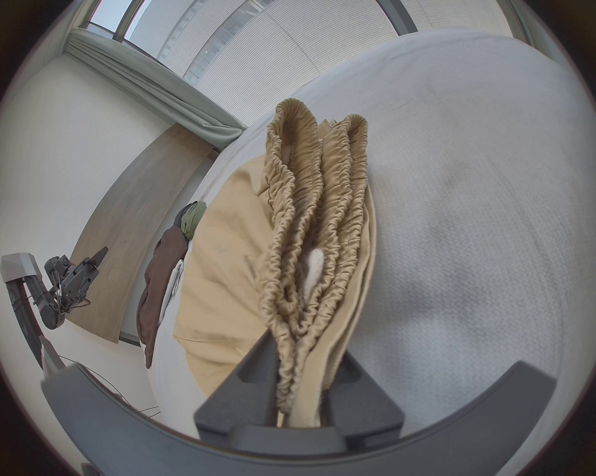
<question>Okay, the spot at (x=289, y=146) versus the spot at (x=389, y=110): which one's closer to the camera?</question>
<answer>spot at (x=289, y=146)</answer>
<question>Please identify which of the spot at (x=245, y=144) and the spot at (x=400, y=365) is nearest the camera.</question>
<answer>spot at (x=400, y=365)</answer>
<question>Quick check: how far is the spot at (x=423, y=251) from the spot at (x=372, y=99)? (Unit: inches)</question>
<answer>8.2</answer>
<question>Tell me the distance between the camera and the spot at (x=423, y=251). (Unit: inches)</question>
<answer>2.4</answer>
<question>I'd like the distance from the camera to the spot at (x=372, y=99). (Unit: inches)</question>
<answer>6.0</answer>
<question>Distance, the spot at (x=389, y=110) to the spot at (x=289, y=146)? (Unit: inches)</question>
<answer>4.9</answer>
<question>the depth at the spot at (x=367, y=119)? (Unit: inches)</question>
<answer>5.4</answer>
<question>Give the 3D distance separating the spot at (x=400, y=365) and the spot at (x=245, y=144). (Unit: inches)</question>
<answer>28.0</answer>
